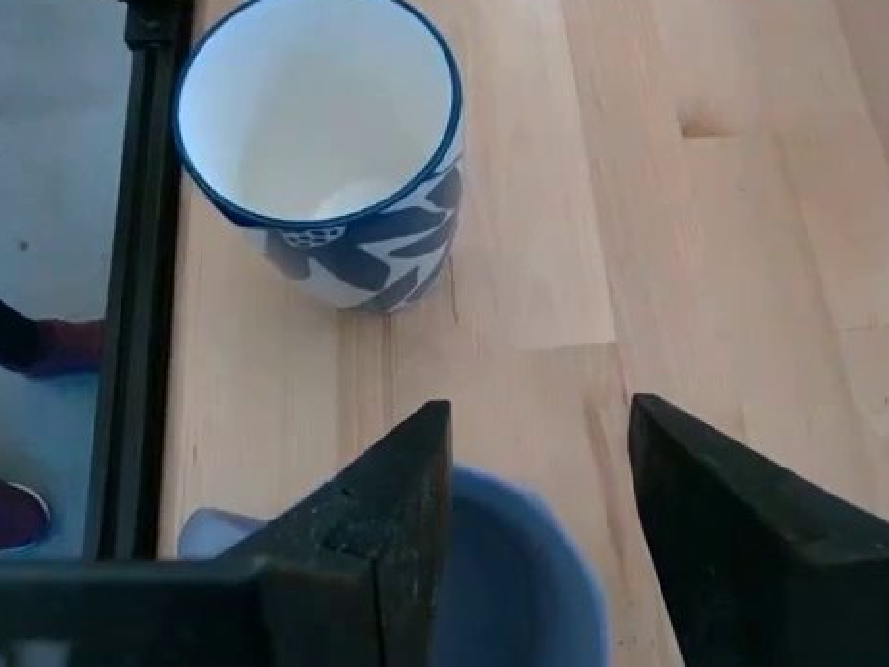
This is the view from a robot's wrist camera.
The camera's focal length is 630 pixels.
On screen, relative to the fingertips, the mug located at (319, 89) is higher.
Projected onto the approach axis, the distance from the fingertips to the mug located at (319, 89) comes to 140 mm.
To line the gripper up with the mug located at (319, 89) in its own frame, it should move 69 mm left and 55 mm up.
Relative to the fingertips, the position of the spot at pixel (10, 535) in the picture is lower.
